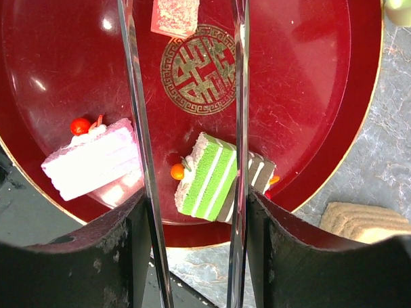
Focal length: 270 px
Tell me the depth offset from the pink cake slice at (97,159) to the grey striped slice at (262,173). Write numbers in words.
Four centimetres

What depth would a depth sensor at the camera report for the green striped cake slice at (209,184)? Write numbers in words.
Twenty-one centimetres

Judge whether the tan block at (365,224) lies more than 10 centimetres away from the camera. Write 1 for yes and 0 for no.
1

How far is the point at (276,154) from where the picture was taken? Write numbers in words.
Twenty-six centimetres

